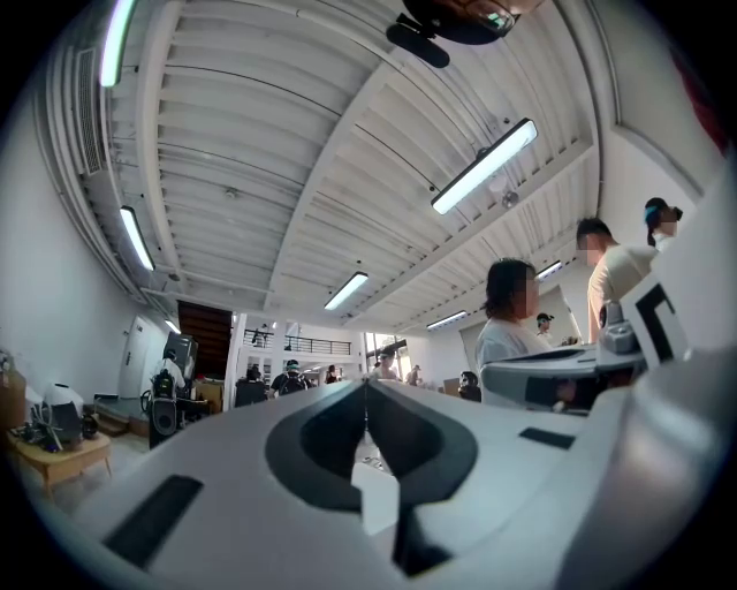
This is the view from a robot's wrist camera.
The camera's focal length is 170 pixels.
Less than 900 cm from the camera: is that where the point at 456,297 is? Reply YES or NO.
YES
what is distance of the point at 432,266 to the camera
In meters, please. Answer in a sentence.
In camera coordinates, the point at 432,266 has a depth of 2.444 m.
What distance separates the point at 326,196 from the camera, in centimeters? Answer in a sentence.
In camera coordinates, the point at 326,196 has a depth of 157.5 cm.
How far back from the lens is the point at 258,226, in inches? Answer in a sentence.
Looking through the camera, the point at 258,226 is about 69.0 in away.
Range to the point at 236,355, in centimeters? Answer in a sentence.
Along the camera's viewing axis, the point at 236,355 is 322.5 cm out.
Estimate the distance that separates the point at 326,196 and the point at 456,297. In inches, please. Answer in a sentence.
The distance separating the point at 326,196 and the point at 456,297 is roughly 142.3 in.
